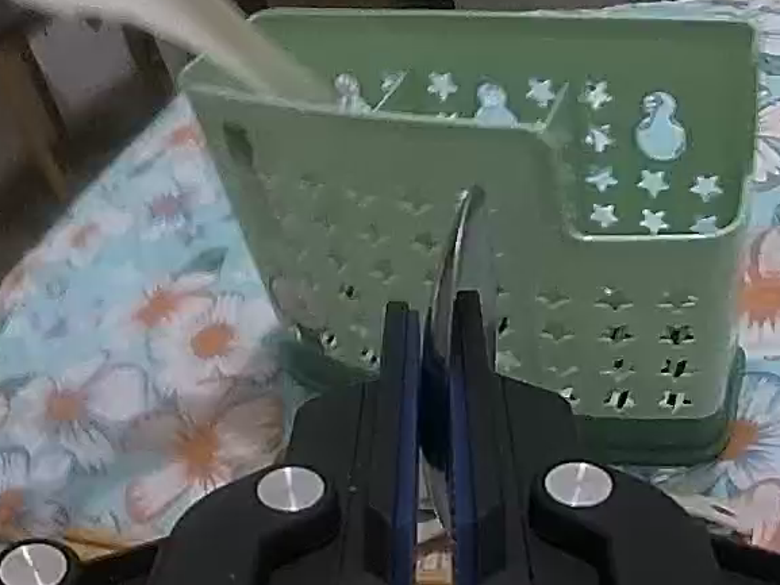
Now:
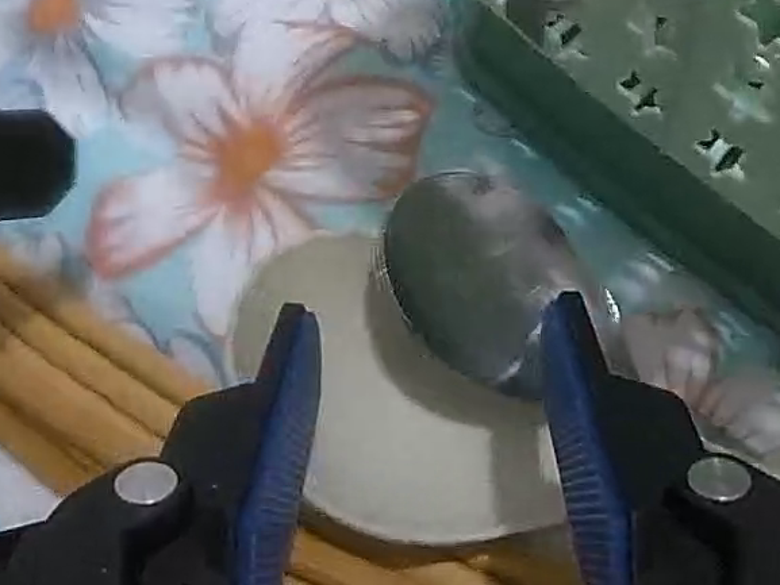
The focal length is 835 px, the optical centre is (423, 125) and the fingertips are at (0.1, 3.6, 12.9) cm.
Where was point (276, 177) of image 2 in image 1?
[219, 455]
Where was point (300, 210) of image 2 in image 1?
[234, 464]
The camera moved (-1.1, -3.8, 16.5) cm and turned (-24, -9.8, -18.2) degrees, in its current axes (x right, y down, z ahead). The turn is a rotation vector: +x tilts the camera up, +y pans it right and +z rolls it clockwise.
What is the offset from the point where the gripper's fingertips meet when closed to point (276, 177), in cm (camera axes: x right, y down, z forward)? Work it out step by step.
In image 1: (219, 455)
Lens distortion: too large to triangulate
Depth by eye ≈ 16.9 cm
Right of the camera = (x − centre x) × depth / focal length = (276 − 423) × 16.9 / 835 = -3.0 cm
Down from the camera = (y − centre y) × depth / focal length = (177 − 125) × 16.9 / 835 = 1.1 cm
From the fingertips = (right, down, depth) − fingertips = (-3.0, 1.1, 16.9) − (0.1, 3.6, 12.9) = (-3.1, -2.5, 4.0) cm
If I closed now, would that point be between the fingertips? no
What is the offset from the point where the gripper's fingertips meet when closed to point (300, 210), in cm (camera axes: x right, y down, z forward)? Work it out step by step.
In image 1: (234, 464)
Lens distortion: too large to triangulate
Depth by eye ≈ 16.4 cm
Right of the camera = (x − centre x) × depth / focal length = (300 − 423) × 16.4 / 835 = -2.4 cm
Down from the camera = (y − centre y) × depth / focal length = (210 − 125) × 16.4 / 835 = 1.7 cm
From the fingertips = (right, down, depth) − fingertips = (-2.4, 1.7, 16.4) − (0.1, 3.6, 12.9) = (-2.5, -1.9, 3.5) cm
If I closed now, would that point be between the fingertips? no
